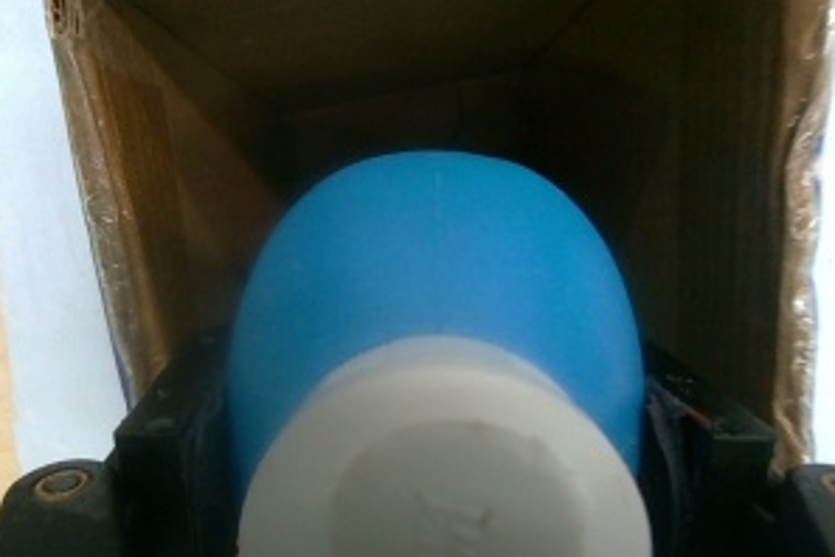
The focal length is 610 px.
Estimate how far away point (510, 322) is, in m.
0.075
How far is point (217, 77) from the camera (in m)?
0.145
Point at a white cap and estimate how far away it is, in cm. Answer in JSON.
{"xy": [442, 530], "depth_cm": 5.7}
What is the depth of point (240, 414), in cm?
8.1
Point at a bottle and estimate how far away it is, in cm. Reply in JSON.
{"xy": [434, 378], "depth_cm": 6.0}
